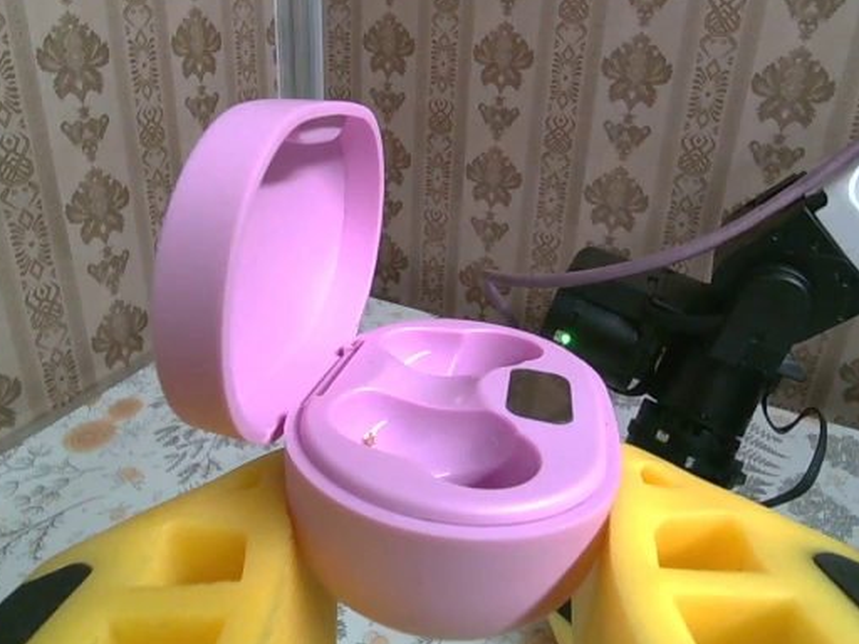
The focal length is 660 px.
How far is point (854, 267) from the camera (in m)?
0.300
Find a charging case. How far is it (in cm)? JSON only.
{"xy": [448, 507], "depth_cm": 6.7}
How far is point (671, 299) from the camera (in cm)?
35.3
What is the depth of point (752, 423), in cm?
60.5
